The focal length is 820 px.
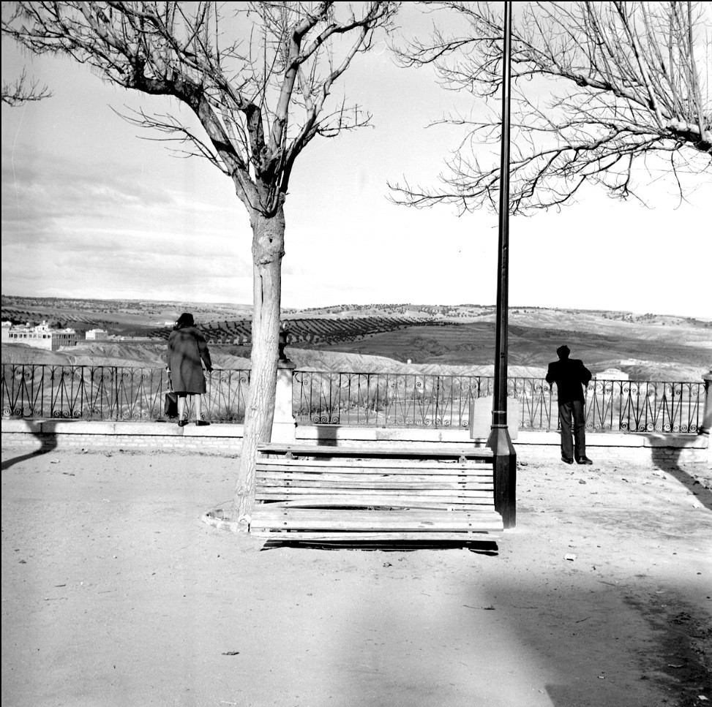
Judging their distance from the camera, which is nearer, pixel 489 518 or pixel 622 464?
pixel 489 518

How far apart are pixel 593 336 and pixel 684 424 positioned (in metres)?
38.8

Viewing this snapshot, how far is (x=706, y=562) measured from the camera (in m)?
7.46

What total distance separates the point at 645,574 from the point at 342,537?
8.74ft

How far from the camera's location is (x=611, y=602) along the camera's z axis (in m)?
6.32

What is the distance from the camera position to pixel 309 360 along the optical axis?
3253 centimetres

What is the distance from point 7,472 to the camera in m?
10.8

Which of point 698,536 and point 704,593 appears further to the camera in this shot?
point 698,536

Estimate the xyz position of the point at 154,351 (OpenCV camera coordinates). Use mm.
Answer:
(-8115, -88, 32750)

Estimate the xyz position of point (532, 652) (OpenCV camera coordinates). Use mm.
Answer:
(1137, 1929, 5254)

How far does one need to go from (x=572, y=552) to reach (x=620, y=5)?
22.2 feet

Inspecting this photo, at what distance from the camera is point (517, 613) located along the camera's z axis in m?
6.04

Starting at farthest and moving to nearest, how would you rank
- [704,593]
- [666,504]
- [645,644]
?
[666,504] > [704,593] > [645,644]

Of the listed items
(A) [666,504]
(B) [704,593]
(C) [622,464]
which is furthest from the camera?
(C) [622,464]

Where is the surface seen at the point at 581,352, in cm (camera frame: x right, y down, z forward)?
(1295, -8, 4684)

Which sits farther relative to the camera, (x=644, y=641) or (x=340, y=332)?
(x=340, y=332)

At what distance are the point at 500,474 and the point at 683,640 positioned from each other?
9.60ft

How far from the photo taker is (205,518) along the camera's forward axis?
27.9 feet

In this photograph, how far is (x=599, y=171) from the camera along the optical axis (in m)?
11.7

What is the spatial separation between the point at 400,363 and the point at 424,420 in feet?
63.3

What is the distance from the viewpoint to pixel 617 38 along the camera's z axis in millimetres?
10344

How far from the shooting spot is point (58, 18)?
786 cm

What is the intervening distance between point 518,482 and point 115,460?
597 centimetres
